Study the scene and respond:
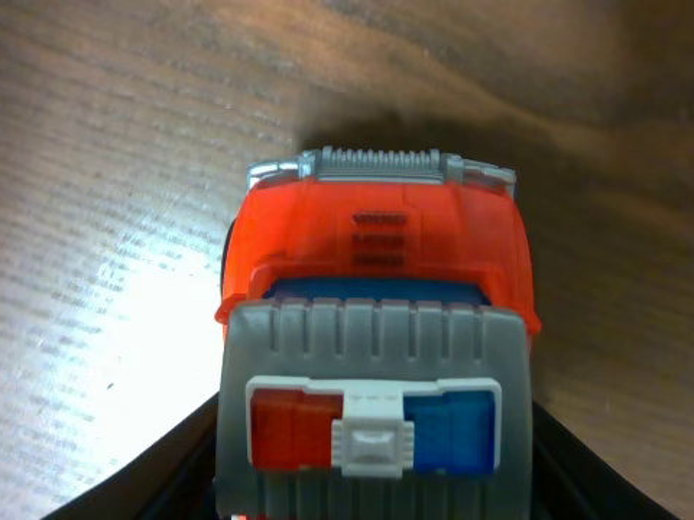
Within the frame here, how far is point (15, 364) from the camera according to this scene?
0.442ft

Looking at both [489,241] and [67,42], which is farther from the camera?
[67,42]

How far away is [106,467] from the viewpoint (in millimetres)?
140

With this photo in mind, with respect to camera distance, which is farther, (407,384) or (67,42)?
(67,42)

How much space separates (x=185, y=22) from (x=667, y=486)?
0.18 m

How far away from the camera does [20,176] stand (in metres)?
0.12

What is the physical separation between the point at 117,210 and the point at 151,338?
3.6cm

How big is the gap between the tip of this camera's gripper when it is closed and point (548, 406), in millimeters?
61

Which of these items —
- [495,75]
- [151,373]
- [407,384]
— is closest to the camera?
[407,384]

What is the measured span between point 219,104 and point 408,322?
0.08m

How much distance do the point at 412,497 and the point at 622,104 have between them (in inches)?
4.01

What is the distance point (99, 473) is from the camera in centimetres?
14.0

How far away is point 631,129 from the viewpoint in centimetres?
11.1

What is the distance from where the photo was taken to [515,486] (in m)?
0.06

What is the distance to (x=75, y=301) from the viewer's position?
0.13 m

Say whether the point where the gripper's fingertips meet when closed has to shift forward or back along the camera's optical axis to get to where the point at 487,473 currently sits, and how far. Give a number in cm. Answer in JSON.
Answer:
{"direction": "back", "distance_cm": 3.2}

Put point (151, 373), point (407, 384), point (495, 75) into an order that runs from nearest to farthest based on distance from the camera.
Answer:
1. point (407, 384)
2. point (495, 75)
3. point (151, 373)

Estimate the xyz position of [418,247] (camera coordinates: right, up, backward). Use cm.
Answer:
(1.2, 0.2, -7.6)

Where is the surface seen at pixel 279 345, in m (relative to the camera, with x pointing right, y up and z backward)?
(-0.009, -0.012, -0.066)

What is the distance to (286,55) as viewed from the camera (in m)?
0.11

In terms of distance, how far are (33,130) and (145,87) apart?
0.03m

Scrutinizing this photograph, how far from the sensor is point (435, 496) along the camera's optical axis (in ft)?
0.21

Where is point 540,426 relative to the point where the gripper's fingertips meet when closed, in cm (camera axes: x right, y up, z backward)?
(2.5, 0.9, 2.5)

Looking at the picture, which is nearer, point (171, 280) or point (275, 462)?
point (275, 462)

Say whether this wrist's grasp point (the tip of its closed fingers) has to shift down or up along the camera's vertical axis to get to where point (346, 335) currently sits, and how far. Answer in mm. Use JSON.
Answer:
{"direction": "up", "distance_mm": 24}

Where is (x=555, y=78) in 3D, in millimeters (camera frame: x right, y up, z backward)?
(50, 43, -109)

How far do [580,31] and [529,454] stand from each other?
96 millimetres
